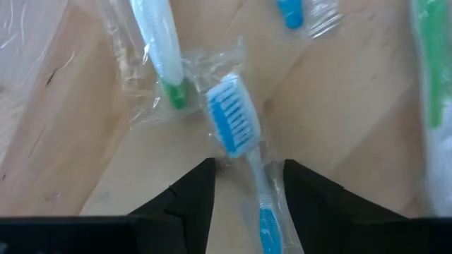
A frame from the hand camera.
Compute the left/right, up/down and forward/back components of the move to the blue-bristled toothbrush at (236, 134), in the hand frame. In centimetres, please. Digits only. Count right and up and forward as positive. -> -0.6, +2.0, -0.6
